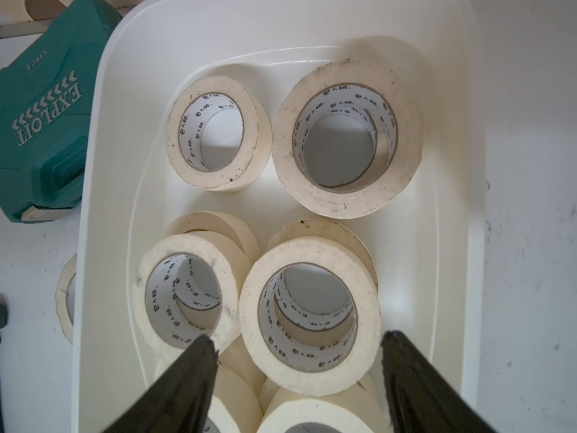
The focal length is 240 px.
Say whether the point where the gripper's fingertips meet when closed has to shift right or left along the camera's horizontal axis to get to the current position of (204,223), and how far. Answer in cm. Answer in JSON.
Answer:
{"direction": "left", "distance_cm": 9.0}

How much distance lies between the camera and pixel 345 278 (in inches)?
7.29

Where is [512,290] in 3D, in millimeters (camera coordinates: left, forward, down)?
(-206, 220, 63)

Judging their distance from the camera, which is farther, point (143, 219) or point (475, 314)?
point (143, 219)

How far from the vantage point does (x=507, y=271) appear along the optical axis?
0.727 feet

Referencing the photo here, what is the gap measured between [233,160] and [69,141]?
0.694ft

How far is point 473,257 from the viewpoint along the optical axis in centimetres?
15.2

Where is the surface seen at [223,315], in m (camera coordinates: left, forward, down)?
(0.056, 0.211, 0.080)

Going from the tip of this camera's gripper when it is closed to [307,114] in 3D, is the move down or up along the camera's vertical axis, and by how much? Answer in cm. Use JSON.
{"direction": "up", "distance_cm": 13.2}

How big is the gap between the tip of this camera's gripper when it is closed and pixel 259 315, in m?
0.114

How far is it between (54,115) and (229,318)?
31.8cm

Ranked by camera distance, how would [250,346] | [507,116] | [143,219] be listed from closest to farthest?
1. [250,346]
2. [507,116]
3. [143,219]

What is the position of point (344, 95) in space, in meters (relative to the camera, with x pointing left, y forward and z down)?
(-0.048, 0.206, -0.097)

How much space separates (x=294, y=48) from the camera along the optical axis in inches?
9.82

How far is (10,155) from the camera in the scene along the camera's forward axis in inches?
12.32

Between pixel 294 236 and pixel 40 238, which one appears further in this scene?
pixel 40 238

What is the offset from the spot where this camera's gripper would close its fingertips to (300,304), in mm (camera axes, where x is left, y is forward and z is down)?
(-11, 168, 39)

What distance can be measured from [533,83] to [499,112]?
37 mm

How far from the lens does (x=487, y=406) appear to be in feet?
0.735

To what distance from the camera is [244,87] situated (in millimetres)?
247

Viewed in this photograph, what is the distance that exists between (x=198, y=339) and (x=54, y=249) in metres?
0.412

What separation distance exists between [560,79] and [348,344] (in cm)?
29.2

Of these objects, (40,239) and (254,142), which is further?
(40,239)

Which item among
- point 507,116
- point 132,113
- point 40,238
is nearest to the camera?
point 507,116

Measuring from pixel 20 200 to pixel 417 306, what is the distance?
0.475 m

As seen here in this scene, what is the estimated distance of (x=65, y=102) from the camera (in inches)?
11.51

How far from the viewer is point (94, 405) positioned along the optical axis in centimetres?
24.1
